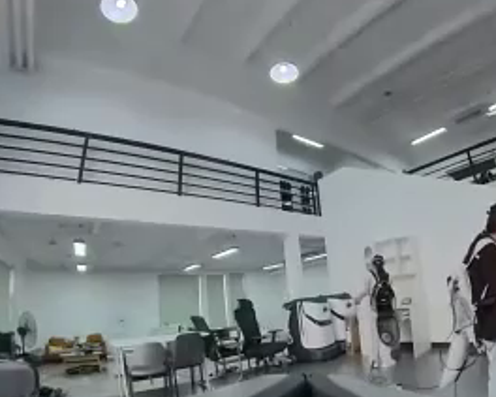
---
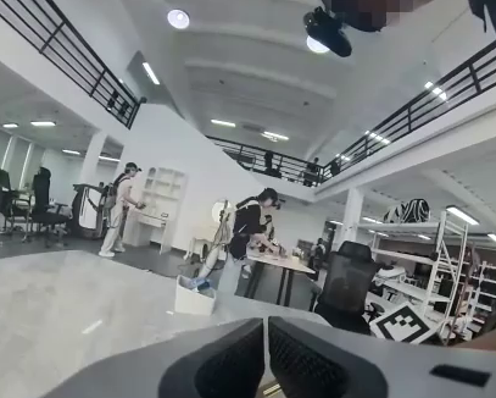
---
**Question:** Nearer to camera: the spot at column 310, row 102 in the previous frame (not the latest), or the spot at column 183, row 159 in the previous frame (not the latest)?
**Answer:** It's the spot at column 183, row 159 in the previous frame (not the latest).

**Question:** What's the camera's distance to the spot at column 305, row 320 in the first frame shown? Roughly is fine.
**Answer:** Approximately 413 cm.

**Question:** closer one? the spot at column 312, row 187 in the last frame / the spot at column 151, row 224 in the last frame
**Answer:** The spot at column 151, row 224 in the last frame sits closer.

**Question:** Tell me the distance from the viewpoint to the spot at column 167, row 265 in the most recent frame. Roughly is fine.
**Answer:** 305 cm from the camera.

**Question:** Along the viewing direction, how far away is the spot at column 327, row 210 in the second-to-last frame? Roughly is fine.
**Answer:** Roughly 571 cm.

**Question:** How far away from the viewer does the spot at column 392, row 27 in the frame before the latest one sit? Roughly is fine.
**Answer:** It's about 468 cm away.

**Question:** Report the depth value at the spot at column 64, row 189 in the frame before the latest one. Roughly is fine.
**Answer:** Roughly 381 cm from the viewpoint.

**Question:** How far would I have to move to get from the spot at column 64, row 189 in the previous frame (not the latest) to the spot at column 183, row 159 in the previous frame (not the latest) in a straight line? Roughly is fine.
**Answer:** approx 189 cm

